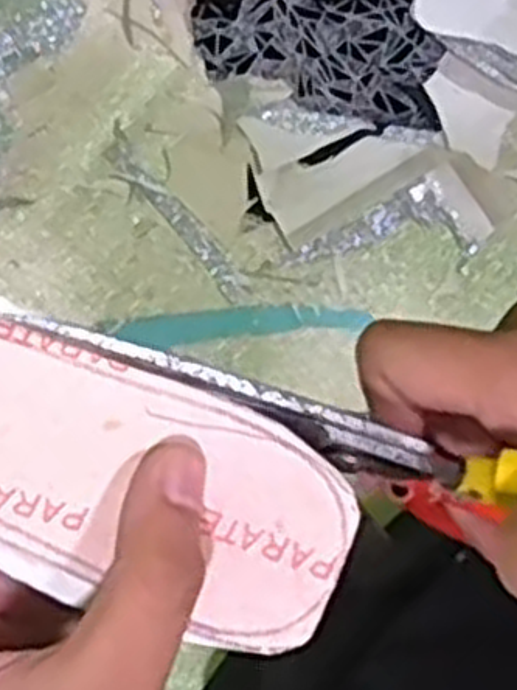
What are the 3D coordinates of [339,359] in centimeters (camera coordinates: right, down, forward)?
(4.9, 0.8, 68.2)

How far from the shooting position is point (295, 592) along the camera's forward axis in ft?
0.84

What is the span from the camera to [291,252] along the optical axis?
2.262 feet

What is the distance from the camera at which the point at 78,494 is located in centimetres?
25.8

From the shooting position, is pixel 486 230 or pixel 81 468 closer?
pixel 81 468

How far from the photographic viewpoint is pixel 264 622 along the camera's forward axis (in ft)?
0.85

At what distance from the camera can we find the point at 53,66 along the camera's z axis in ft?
2.25

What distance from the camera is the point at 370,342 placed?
28.6 cm

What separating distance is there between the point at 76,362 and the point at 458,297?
475mm

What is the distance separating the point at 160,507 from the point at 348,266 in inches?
18.25

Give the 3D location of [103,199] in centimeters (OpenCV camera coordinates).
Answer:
(-9.8, -9.1, 68.7)

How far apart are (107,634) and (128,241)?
47.0cm

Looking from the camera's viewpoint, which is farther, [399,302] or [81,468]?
[399,302]

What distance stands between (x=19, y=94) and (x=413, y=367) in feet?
1.56

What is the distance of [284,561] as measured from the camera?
25.7 centimetres

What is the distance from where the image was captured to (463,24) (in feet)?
2.28

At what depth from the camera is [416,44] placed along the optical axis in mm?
700

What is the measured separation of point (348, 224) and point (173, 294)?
11.8 cm

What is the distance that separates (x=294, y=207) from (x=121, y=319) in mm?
128

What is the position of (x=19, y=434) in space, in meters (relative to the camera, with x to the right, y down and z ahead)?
(-0.055, 0.020, 0.254)
